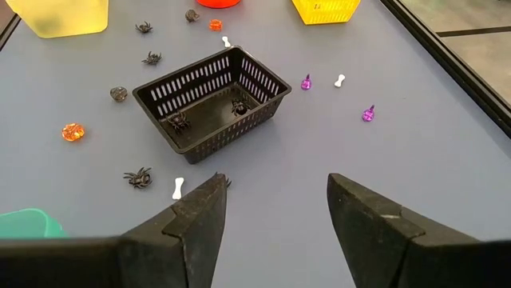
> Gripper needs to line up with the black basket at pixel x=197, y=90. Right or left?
Left.
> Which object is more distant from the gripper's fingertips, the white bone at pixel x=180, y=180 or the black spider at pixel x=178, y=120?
The black spider.
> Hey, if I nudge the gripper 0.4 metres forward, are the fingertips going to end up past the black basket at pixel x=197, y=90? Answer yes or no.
Yes.
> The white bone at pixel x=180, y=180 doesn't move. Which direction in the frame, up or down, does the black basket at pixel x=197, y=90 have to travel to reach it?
Down.
